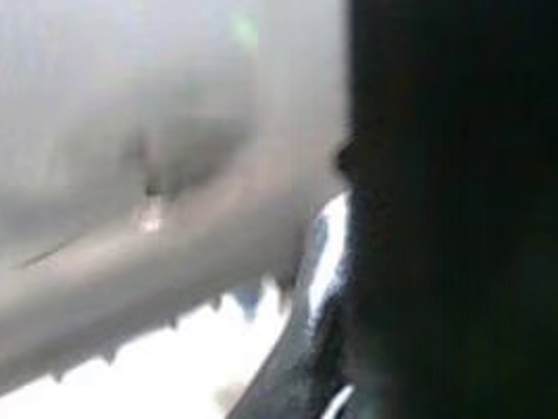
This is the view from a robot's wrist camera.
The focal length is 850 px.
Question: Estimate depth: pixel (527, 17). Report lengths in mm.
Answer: Approximately 49 mm.

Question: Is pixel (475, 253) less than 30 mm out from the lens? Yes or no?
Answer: No.

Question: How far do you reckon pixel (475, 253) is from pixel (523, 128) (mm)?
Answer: Approximately 9 mm.

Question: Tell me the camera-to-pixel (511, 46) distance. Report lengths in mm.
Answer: Approximately 49 mm.

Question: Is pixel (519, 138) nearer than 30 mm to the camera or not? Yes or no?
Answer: No.

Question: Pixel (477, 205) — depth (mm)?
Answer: Approximately 52 mm.

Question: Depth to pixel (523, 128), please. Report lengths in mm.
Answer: Approximately 51 mm.

